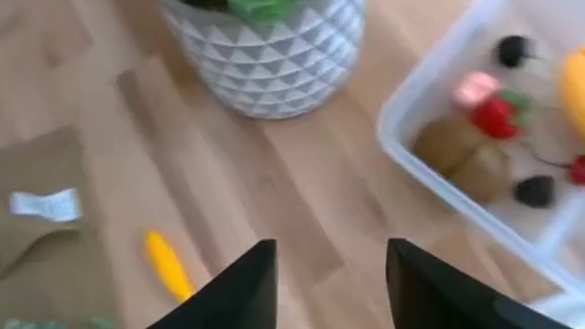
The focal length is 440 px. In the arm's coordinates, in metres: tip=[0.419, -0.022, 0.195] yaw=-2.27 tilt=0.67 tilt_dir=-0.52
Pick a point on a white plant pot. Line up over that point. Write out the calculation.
White plant pot: pixel (275, 67)
Spot straight below the gripper: (352, 294)
Error right in the image ≈ -0.039 m
Error up in the image ≈ 0.127 m
Image right, in the arm's axes = (cos(yaw), sin(yaw)) = (cos(-2.27), sin(-2.27)) = (-0.644, -0.765)
Image up, in the arm's axes = (-sin(yaw), cos(yaw)) = (0.765, -0.644)
Move = error right · image right + error up · image up = -0.039 · (-0.644, -0.765) + 0.127 · (0.765, -0.644) = (0.122, -0.052) m
Target = tip + move = (0.419, -0.022) + (0.122, -0.052) = (0.541, -0.074) m
Distance to move = √(0.122² + (-0.052)²) = 0.133 m
Lined up before the move (within 0.02 m)? 0.133 ≥ 0.02, so no
